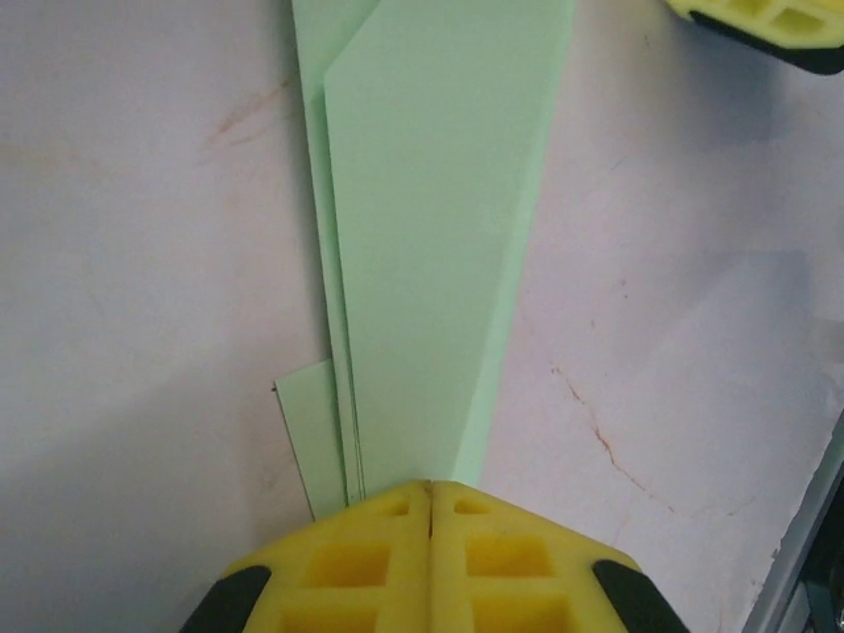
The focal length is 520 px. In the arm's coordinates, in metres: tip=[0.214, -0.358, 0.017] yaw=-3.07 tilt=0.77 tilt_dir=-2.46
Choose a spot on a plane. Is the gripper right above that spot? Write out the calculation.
Plane: pixel (435, 238)
Spot straight below the gripper: (423, 504)
Gap right in the picture ≈ 0.002 m
Gap up in the picture ≈ 0.049 m
Picture right, in the arm's axes = (cos(yaw), sin(yaw)) = (cos(-3.07), sin(-3.07)) = (-0.997, -0.072)
Picture up, in the arm's axes = (-sin(yaw), cos(yaw)) = (0.072, -0.997)
Move = gap right × picture right + gap up × picture up = 0.002 × (-0.997, -0.072) + 0.049 × (0.072, -0.997) = (0.002, -0.049) m
New position = tip + move = (0.214, -0.358) + (0.002, -0.049) = (0.216, -0.407) m
Length of the move = √(0.002² + (-0.049)²) = 0.049 m
Lined up (within 0.02 m)? 0.049 ≥ 0.02, so no
